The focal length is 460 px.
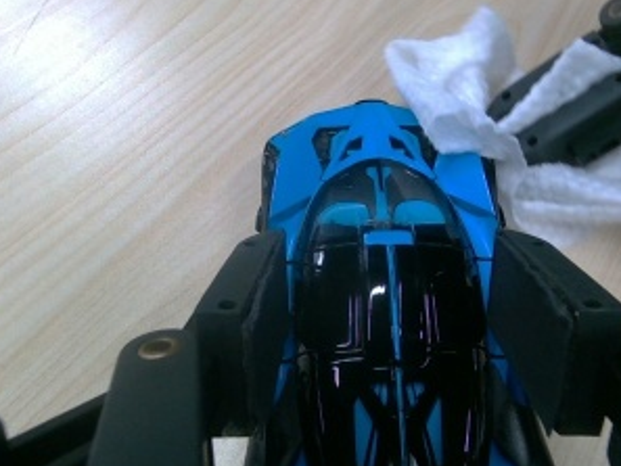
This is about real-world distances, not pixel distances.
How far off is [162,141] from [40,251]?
2.10 inches

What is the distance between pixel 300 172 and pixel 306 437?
0.214 feet

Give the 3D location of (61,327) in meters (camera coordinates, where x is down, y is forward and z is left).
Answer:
(0.027, 0.137, 0.072)

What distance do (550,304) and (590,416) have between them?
17 mm

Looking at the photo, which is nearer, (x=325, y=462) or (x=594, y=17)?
(x=325, y=462)

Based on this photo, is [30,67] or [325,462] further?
[30,67]

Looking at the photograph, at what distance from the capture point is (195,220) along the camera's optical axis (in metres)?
0.151

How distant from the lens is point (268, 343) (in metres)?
0.080

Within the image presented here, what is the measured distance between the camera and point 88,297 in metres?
0.141

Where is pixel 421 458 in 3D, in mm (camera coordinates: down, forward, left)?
(43, 84, -21)

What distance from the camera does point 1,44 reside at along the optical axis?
0.195 m

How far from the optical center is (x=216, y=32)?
0.635 feet

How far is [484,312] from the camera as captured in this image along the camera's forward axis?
0.095 m

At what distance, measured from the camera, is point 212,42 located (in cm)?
19.1

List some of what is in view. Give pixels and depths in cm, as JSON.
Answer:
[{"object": "toy car", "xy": [389, 301], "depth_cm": 9.7}]

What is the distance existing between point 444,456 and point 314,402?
0.028 metres

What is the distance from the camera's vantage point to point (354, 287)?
0.094m

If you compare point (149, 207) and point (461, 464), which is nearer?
point (461, 464)
